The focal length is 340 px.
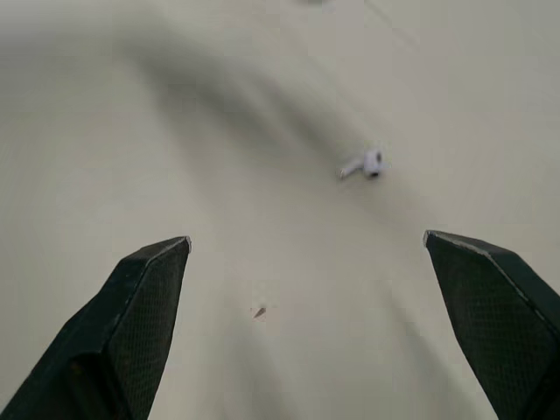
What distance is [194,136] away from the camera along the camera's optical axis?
240mm

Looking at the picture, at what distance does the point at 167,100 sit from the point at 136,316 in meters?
0.225

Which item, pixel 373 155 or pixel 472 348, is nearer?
pixel 472 348

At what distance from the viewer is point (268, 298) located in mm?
177

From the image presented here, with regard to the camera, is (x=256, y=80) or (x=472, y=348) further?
(x=256, y=80)

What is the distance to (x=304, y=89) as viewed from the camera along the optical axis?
0.905 ft

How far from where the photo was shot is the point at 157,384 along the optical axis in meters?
0.077

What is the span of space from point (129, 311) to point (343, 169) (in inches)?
7.49

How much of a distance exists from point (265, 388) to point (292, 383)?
12mm

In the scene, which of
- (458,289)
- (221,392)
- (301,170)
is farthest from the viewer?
(301,170)

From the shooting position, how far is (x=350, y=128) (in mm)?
257

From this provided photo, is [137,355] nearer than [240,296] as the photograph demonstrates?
Yes

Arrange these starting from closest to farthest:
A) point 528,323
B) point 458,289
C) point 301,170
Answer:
point 528,323 → point 458,289 → point 301,170

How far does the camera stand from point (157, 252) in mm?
82

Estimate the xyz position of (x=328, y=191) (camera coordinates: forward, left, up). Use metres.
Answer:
(0.224, -0.031, 0.013)

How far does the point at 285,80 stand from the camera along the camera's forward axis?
11.02 inches

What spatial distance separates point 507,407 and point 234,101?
24.4 centimetres

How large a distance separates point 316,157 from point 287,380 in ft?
0.471

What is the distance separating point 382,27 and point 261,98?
16.5 centimetres

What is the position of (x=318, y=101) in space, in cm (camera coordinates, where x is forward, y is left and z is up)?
(27.1, -2.9, 8.7)

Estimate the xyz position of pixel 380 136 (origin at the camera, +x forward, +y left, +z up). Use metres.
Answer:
(0.255, -0.074, 0.056)

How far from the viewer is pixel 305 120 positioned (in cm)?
25.8

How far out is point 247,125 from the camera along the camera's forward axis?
0.821 feet
